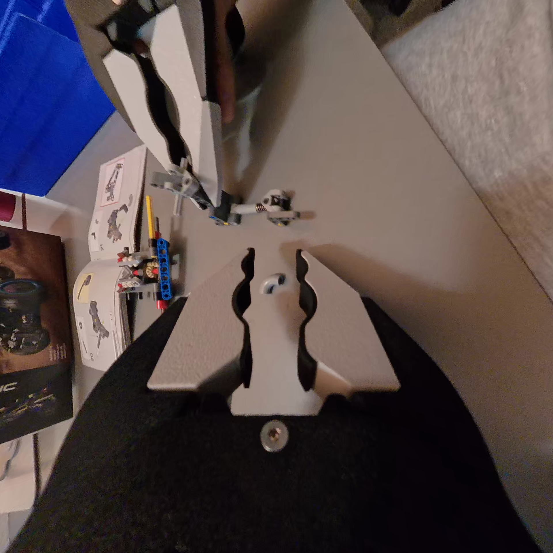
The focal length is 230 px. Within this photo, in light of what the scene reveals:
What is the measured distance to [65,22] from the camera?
35.0 cm

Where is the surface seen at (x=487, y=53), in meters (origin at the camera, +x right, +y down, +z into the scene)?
(0.159, -0.169, 0.175)

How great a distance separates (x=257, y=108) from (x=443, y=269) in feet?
0.624

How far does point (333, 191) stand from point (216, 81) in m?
0.102

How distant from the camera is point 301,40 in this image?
0.184m

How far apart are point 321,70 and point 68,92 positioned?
1.015 ft

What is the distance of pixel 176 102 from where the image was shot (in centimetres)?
14.0

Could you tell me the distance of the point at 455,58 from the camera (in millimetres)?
190

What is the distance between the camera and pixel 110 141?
1.037ft

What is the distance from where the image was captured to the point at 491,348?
11.4 cm

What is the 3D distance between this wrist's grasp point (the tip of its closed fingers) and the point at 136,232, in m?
0.200

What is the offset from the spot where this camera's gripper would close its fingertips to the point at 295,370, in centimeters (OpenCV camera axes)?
(1.3, 8.0, 0.8)

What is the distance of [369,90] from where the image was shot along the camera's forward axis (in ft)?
0.508

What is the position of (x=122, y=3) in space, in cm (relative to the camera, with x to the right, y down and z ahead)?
(-8.1, -14.4, 12.2)

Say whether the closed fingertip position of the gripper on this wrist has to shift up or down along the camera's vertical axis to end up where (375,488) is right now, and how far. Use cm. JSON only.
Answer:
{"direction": "down", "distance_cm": 5.4}

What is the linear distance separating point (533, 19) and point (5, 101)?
491mm

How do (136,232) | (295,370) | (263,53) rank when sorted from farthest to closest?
(136,232), (263,53), (295,370)

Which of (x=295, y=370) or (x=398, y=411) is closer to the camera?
(x=398, y=411)

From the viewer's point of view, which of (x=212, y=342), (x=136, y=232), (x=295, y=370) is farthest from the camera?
(x=136, y=232)

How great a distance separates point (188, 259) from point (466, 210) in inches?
8.32

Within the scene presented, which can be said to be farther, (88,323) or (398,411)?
(88,323)

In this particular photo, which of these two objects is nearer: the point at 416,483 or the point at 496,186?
the point at 416,483

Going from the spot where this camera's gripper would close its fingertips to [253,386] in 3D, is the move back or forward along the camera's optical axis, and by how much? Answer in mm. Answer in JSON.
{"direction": "forward", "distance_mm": 24}

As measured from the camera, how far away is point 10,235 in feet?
0.993

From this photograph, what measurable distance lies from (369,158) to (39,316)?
1.339 ft

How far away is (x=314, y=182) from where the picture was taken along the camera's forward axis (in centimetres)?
16.8

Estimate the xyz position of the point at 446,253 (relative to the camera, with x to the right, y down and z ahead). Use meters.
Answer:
(0.093, -0.013, 0.126)
